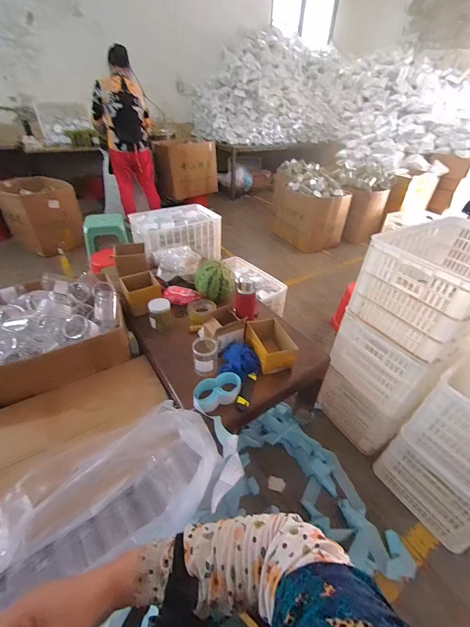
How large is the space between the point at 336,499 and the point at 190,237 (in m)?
1.568

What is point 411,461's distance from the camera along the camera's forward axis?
39.70 inches

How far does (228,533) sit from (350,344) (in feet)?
3.039

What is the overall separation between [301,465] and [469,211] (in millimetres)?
2133

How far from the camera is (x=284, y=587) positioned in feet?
0.828

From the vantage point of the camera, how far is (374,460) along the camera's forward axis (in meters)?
1.148

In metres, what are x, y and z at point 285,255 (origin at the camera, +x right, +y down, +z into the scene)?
(0.487, -0.567, 2.659)

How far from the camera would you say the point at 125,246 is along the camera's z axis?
4.844ft

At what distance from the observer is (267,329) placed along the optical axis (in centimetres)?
106.2

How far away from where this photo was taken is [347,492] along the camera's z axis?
3.501ft

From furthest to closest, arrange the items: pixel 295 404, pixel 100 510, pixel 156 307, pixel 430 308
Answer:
pixel 295 404 → pixel 156 307 → pixel 430 308 → pixel 100 510

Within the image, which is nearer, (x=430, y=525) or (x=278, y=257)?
(x=430, y=525)

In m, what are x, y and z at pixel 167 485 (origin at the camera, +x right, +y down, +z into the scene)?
(-0.185, 0.468, 0.744)

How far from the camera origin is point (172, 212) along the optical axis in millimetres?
1871

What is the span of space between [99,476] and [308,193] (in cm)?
271.1

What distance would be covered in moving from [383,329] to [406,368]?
0.146 metres

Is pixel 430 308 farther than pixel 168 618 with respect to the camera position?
Yes

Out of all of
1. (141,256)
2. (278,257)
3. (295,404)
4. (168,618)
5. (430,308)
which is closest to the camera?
(168,618)

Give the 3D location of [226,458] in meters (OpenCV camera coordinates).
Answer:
(-0.023, 0.384, 0.723)

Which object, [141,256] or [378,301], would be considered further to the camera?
[141,256]

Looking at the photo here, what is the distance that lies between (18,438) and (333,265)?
2393 mm

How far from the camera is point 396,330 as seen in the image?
3.015ft

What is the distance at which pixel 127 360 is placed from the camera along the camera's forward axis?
1.101 metres
